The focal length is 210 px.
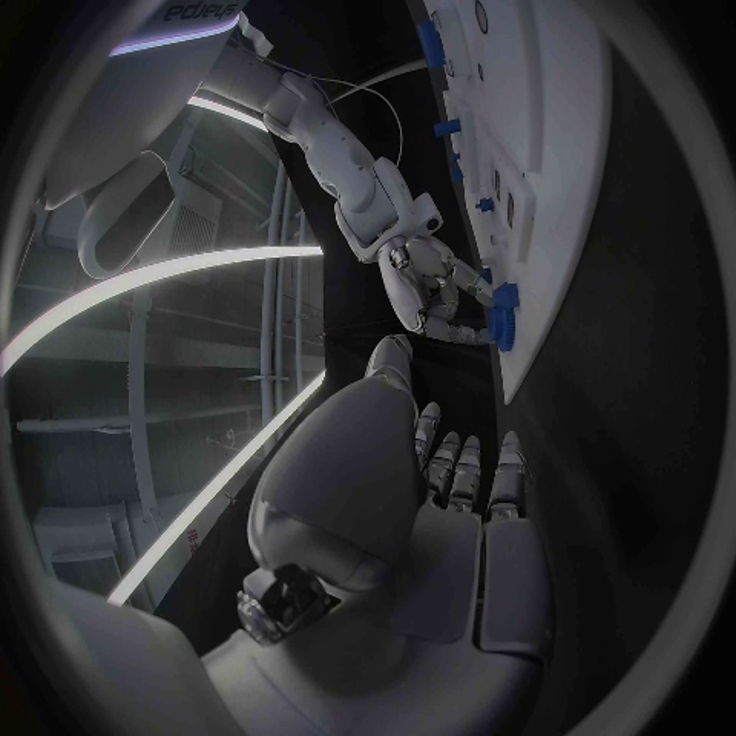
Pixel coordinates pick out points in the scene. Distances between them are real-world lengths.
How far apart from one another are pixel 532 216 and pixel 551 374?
83 millimetres

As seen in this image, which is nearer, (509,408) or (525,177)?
(525,177)

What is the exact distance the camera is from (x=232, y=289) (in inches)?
78.97

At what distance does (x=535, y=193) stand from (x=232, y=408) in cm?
258.6

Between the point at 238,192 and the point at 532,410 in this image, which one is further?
the point at 238,192

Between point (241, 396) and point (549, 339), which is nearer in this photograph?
point (549, 339)

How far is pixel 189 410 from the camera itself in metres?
1.622

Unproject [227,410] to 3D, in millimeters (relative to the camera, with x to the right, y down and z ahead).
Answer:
(-1575, 353, 1975)

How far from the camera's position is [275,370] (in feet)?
7.401

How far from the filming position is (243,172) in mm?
2049

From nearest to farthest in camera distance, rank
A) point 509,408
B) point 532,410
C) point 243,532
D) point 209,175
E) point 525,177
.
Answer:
1. point 525,177
2. point 532,410
3. point 509,408
4. point 243,532
5. point 209,175

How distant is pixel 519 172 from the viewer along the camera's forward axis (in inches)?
3.77

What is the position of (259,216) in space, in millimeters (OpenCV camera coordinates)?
(-1526, -1682, 2350)

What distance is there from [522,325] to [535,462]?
0.093m

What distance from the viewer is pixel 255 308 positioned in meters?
2.281

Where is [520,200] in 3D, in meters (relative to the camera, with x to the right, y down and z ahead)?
(0.092, -0.084, 0.093)

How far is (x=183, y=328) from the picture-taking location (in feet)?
5.036

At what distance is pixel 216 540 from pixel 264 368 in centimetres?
167.5

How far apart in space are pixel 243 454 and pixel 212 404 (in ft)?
2.995

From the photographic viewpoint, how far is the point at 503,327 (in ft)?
0.581

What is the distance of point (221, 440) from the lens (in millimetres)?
1929

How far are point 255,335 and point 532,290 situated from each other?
2.644 m

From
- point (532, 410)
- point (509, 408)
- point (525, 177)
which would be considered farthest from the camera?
point (509, 408)
